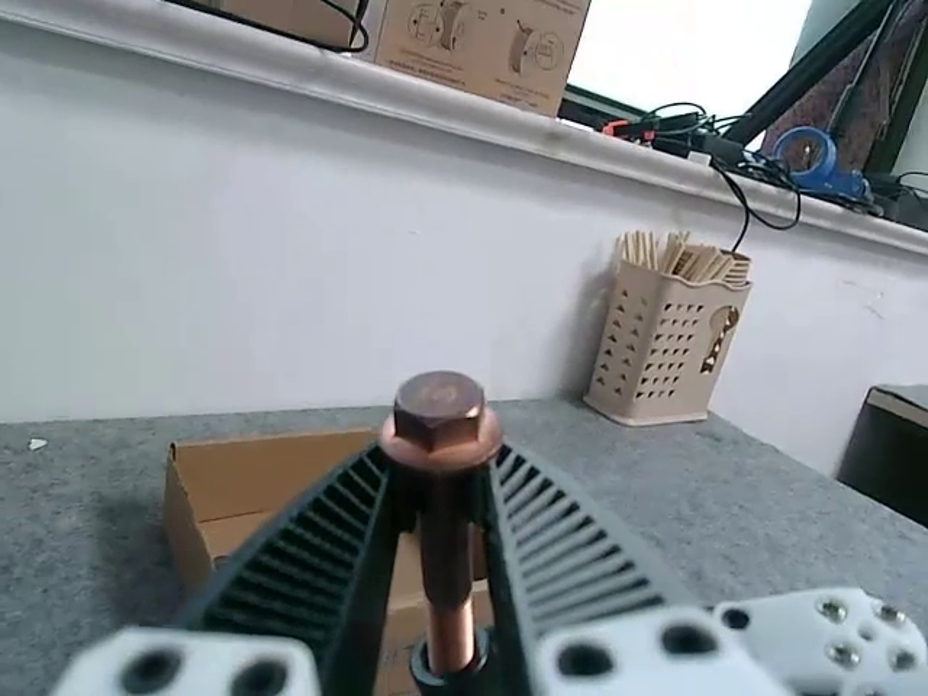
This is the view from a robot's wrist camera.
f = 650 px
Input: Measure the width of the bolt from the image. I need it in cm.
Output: About 1.5 centimetres across.
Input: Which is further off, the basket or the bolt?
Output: The basket.
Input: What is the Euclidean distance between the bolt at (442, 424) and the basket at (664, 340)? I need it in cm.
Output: The distance is about 58.8 centimetres.
